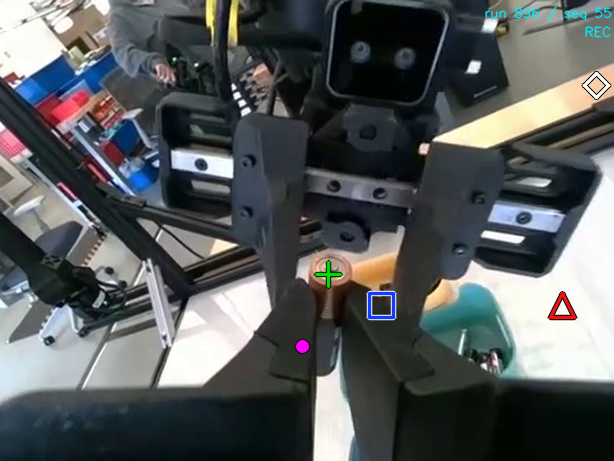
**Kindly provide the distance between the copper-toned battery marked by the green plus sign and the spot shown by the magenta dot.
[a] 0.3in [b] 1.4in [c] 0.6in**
b

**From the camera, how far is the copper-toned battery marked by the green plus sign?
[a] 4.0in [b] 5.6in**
a

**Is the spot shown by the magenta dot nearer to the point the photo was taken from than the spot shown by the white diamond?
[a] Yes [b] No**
a

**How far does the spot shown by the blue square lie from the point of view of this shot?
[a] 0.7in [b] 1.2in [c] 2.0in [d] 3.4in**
d

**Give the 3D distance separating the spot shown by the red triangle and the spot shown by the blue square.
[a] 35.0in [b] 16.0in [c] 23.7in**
b

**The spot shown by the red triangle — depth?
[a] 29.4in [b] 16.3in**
b

